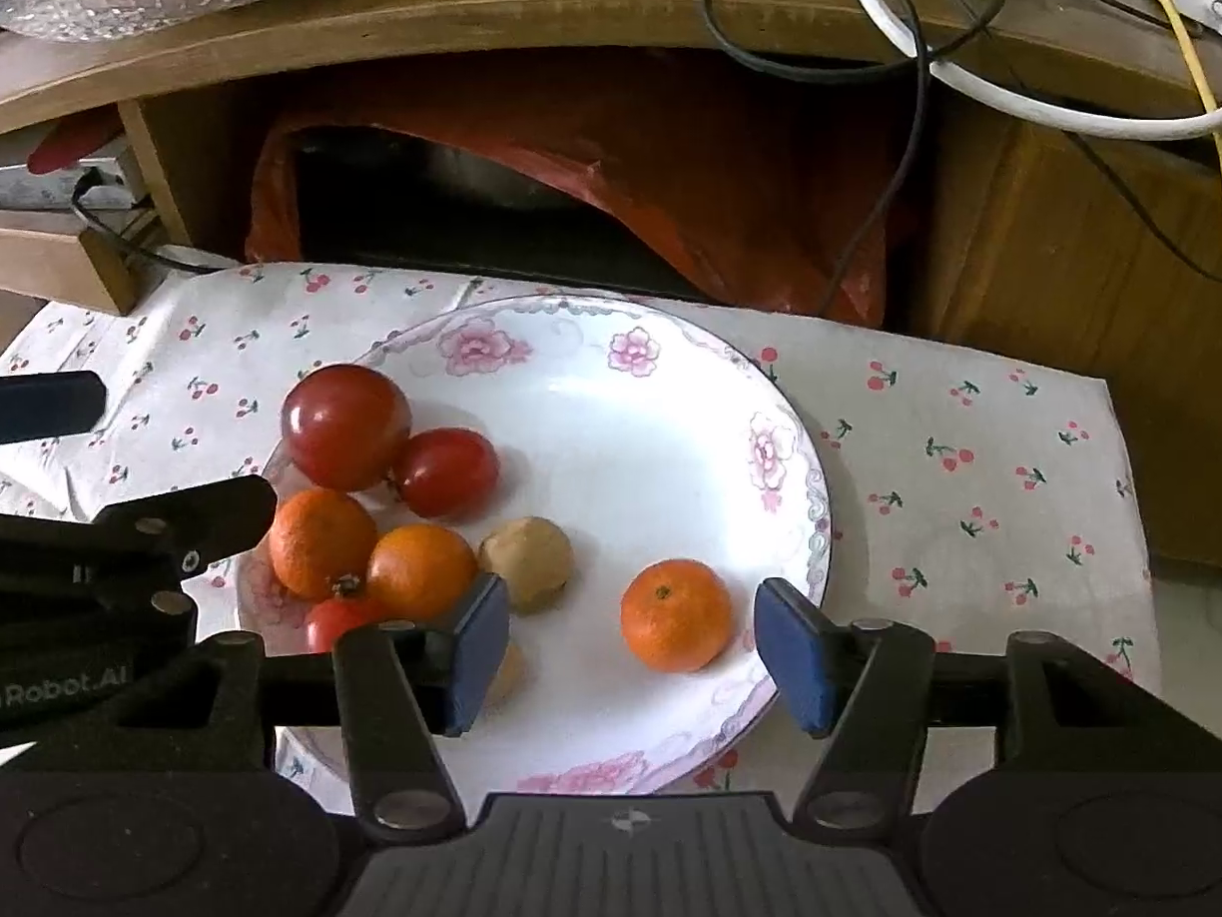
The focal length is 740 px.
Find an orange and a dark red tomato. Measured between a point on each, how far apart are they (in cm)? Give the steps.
Orange: pixel (676, 617), depth ≈ 19.1 cm
Dark red tomato: pixel (342, 419), depth ≈ 21.6 cm
Difference across the image ≈ 11.4 cm
Depth difference = 21.6 − 19.1 = 2.5 cm
Distance = √(difference across the image² + depth difference²) = √(11.4² + 2.5²) = 11.7 cm
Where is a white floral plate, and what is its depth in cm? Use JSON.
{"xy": [631, 428], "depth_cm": 25.7}
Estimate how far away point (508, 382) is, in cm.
26.9
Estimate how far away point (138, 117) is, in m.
0.29
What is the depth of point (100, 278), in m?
0.31
